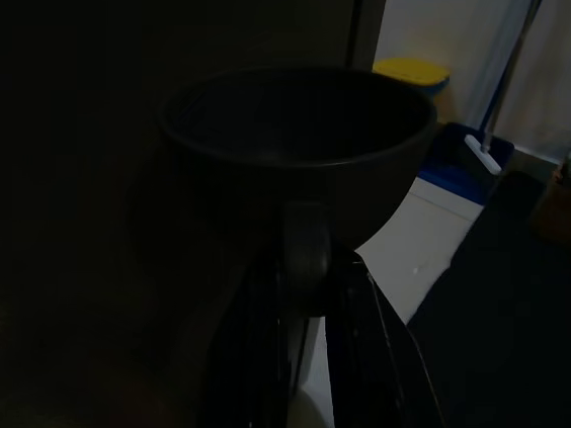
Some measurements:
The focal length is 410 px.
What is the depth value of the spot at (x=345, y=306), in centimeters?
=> 8.0
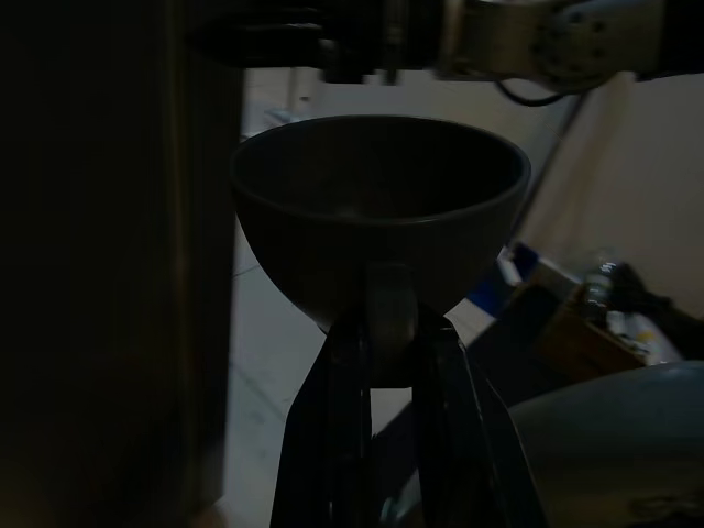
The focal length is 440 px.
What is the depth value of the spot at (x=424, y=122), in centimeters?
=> 21.8
